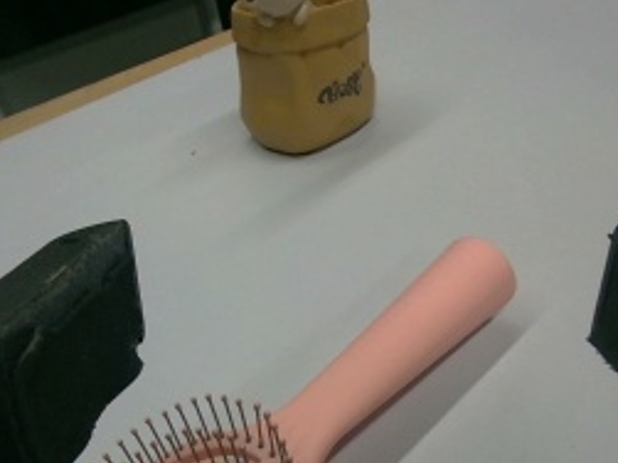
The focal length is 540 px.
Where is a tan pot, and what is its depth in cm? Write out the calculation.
Position in the image: (304, 67)
Opposite edges: (239, 73), (367, 58)
Span in the image = √((367 - 239)² + (73 - 58)²) = 129 px
Actual span ≈ 7.3 cm
Depth = focal length · actual span / span in the image = 540 · 7.3 / 129 = 30.6 cm
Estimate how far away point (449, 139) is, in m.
0.311
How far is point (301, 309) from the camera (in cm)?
22.0
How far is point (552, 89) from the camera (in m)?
0.344
